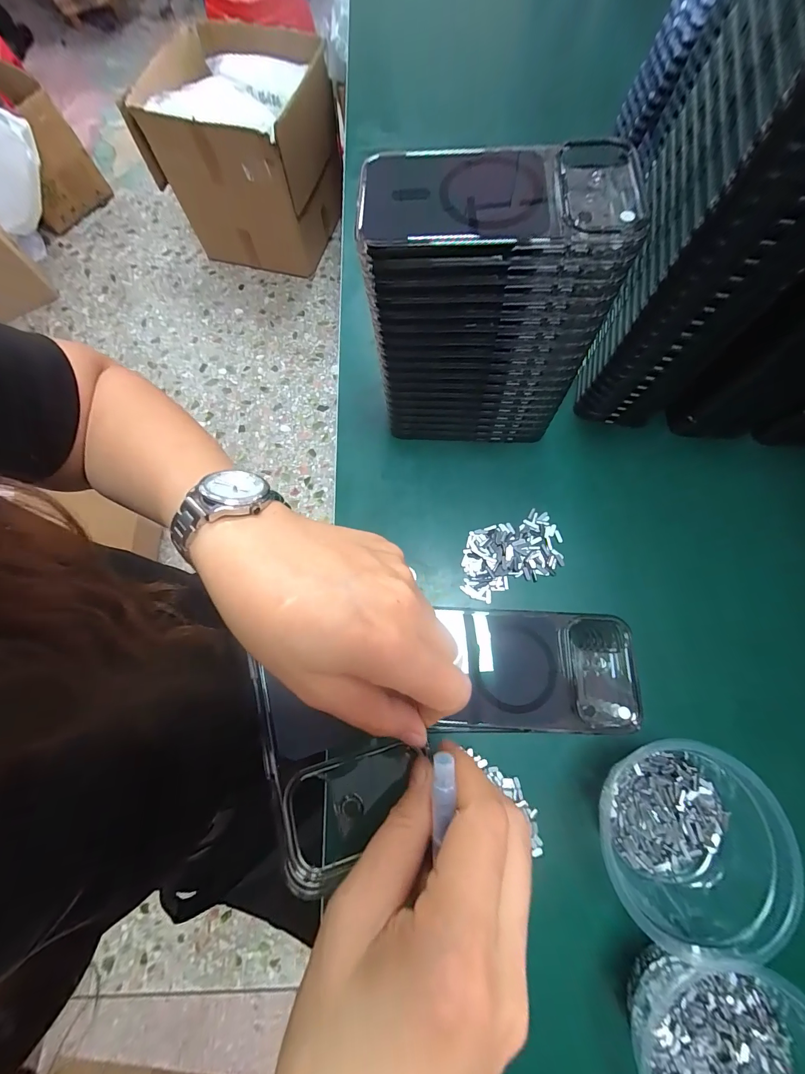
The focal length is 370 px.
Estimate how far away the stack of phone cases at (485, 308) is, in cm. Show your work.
Endpoints: (502, 147), (502, 443)
True size ≈ 22.1 cm
Size in pixels = 443 − 147 = 296 px
Depth = focal length × true size ÷ size in pixels = 370 × 22.1 ÷ 296 = 27.6 cm
